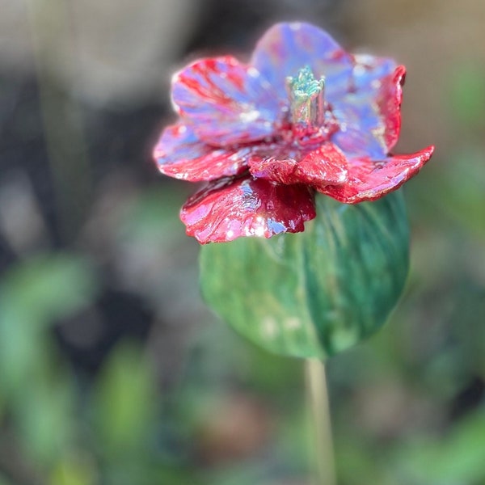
The camera is separated from the dark red petal at (246, 209) by 13.5 inches.
A ruler laid along the dark red petal at (246, 209) would read about 1.5 inches.
